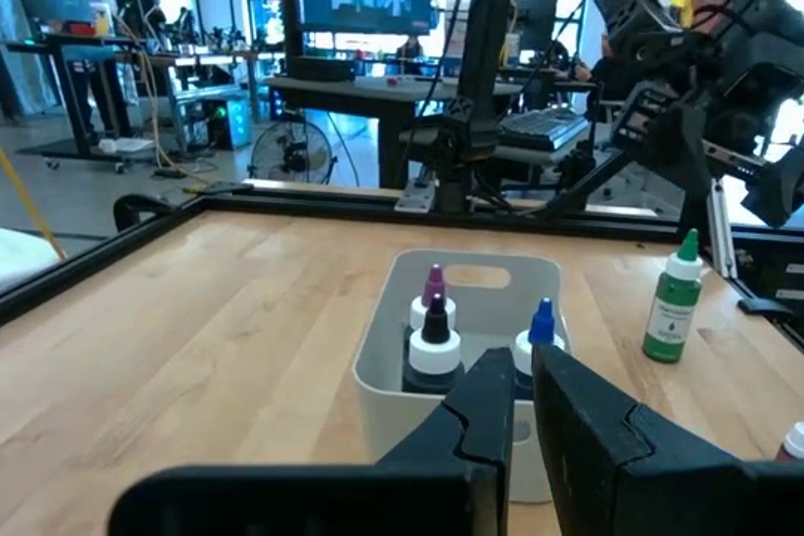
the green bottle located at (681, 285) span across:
33 millimeters
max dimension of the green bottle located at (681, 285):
119 millimeters
